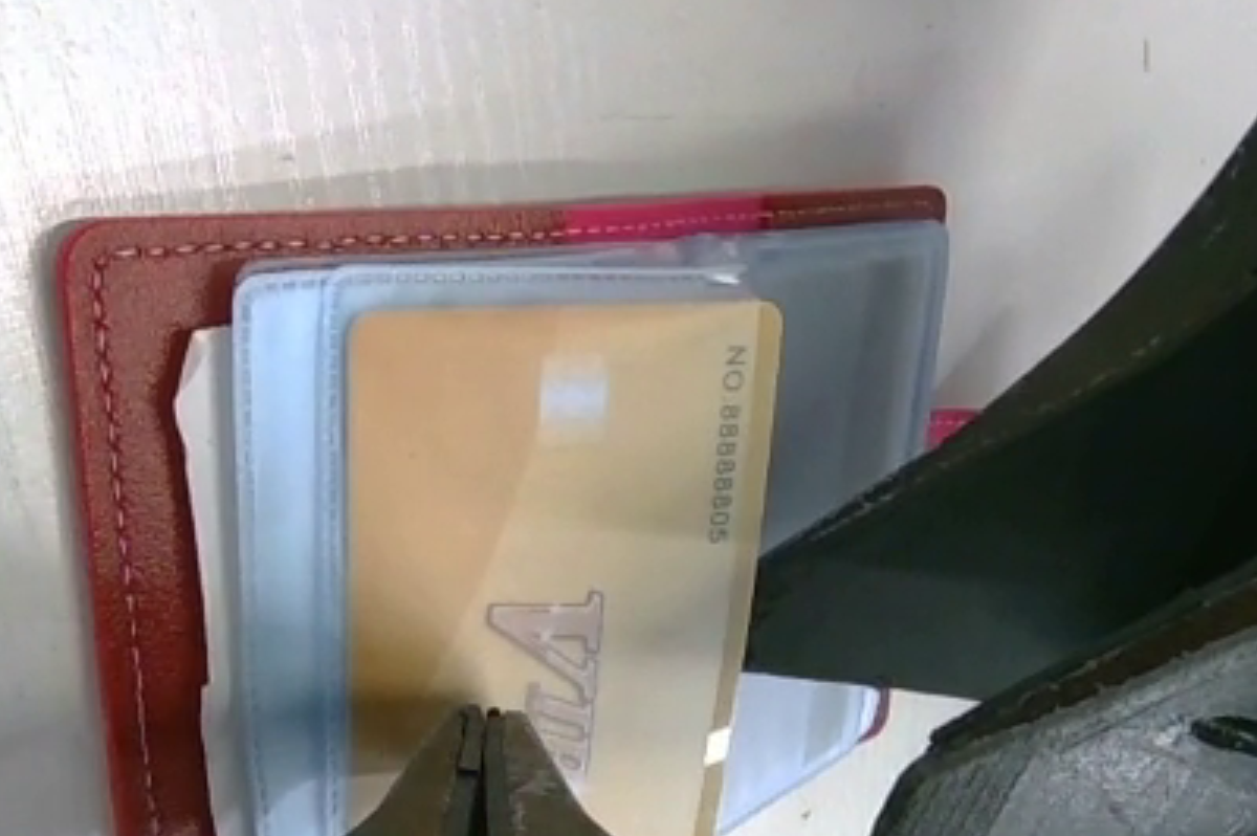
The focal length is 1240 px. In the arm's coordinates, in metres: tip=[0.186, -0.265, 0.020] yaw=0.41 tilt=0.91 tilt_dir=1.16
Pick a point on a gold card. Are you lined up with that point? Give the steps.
Gold card: pixel (551, 463)
Spot straight below the gripper: (415, 709)
Offset right in the image ≈ 0.007 m
Offset up in the image ≈ 0.034 m
Image right, in the arm's axes = (cos(yaw), sin(yaw)) = (cos(0.41), sin(0.41)) = (0.917, 0.399)
Image up, in the arm's axes = (-sin(yaw), cos(yaw)) = (-0.399, 0.917)
Move = offset right × image right + offset up × image up = 0.007 × (0.917, 0.399) + 0.034 × (-0.399, 0.917) = (-0.007, 0.034) m
Goal = tip + move = (0.186, -0.265) + (-0.007, 0.034) = (0.179, -0.231) m
Length of the move = √((-0.007)² + 0.034²) = 0.035 m
Lined up (within 0.02 m)? 0.035 ≥ 0.02, so no
